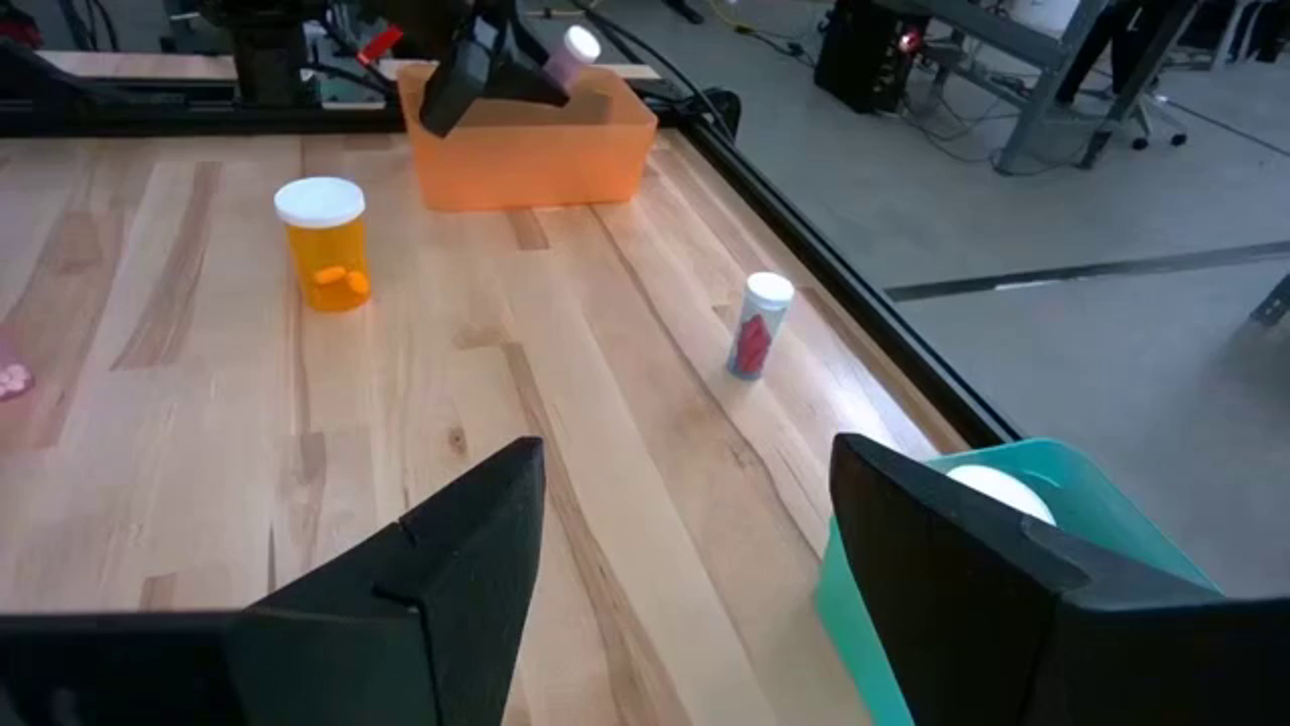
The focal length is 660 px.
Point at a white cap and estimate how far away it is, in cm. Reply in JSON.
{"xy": [319, 202], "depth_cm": 35.4}
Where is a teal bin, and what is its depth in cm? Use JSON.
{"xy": [1095, 513], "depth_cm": 27.5}
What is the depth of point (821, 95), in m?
3.399
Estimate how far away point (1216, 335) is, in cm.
212.5
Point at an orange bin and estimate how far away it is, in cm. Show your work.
Location: (531, 154)
Opposite edges: (410, 138), (652, 138)
Apparent span = 652 - 410 = 242 px
True span: about 17.6 cm
Depth = focal length * true span / apparent span = 660 * 17.6 / 242 = 48.0 cm
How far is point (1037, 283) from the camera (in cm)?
223.6
